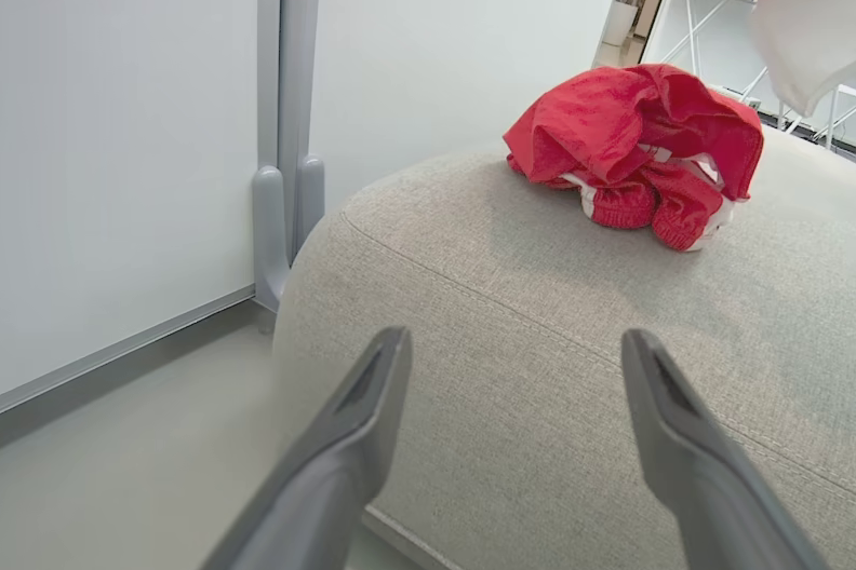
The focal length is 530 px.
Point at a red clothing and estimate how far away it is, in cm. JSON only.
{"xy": [627, 135], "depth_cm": 35.7}
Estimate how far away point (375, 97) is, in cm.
72.6
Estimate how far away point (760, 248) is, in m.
0.426
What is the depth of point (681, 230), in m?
0.373
